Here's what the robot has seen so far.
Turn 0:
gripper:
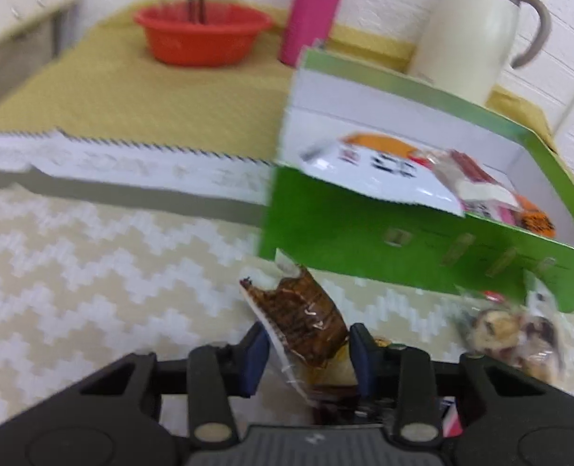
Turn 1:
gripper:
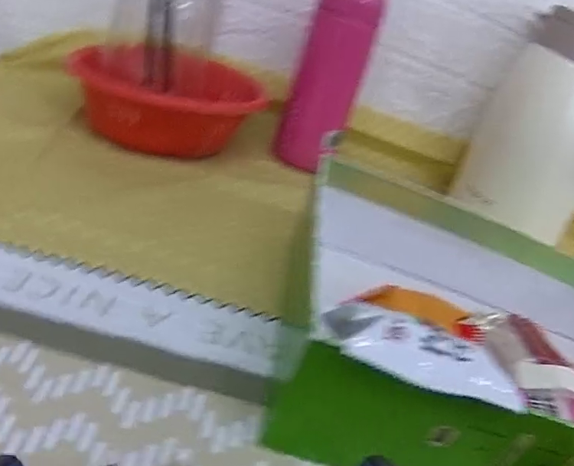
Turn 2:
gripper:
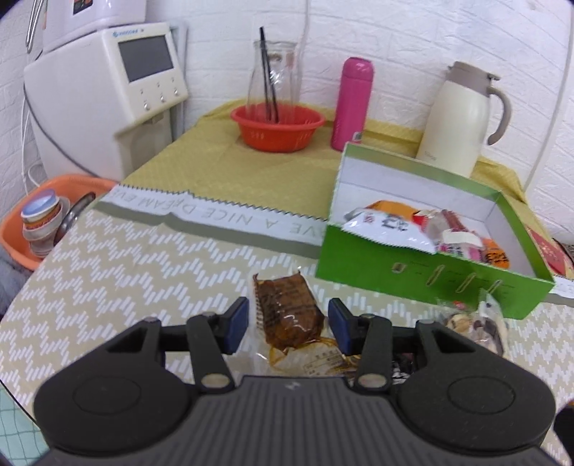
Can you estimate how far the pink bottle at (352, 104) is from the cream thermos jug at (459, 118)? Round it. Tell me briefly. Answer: About 22 centimeters, straight-line.
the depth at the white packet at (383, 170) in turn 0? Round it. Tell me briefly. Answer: Looks like 17 centimeters.
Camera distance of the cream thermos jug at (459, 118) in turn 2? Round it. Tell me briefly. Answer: Depth: 41 centimeters.
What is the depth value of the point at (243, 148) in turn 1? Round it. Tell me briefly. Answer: Estimated at 55 centimeters.
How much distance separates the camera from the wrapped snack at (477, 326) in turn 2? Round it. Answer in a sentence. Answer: The camera is 18 centimeters from the wrapped snack at (477, 326) in turn 2.
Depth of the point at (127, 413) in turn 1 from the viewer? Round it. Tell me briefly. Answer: Depth: 24 centimeters.
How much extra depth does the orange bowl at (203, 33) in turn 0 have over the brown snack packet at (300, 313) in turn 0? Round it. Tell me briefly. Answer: Looks like 20 centimeters.
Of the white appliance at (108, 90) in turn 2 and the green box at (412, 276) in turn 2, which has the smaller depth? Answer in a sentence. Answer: The green box is in front.
